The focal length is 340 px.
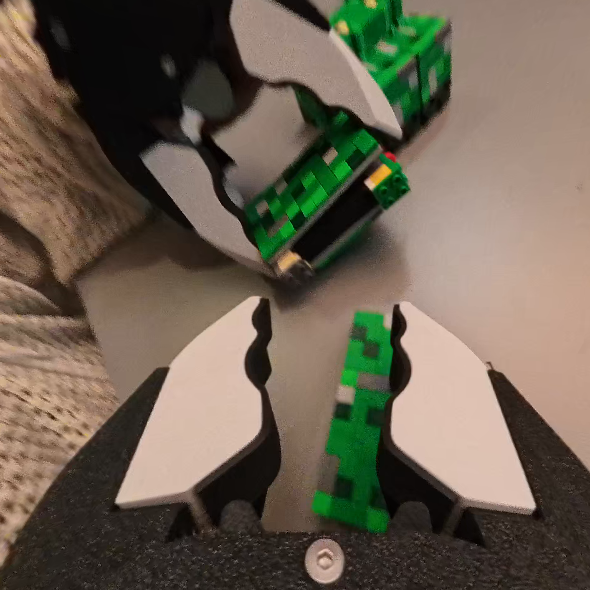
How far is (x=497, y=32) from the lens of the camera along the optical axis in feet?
0.89

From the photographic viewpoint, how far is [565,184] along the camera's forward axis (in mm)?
185

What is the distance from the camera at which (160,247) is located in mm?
296

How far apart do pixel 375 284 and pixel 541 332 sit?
0.293 ft

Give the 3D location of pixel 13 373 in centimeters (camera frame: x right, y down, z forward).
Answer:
(-16.5, 4.9, 21.4)

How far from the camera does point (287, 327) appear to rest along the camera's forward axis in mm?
209

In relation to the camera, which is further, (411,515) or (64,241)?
(64,241)

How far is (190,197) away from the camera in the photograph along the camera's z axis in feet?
0.62

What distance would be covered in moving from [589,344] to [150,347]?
0.26 meters

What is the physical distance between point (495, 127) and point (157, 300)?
26.7 centimetres

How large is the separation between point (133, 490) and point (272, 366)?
140mm

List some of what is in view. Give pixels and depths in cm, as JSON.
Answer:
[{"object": "tilted narrow panel", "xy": [361, 413], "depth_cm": 14.9}]

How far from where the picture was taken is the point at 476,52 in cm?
26.8

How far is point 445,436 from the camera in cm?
6.7

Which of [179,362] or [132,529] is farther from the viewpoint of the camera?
[179,362]

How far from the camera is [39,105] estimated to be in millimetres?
244

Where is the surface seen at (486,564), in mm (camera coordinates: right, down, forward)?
(28, 39, 43)
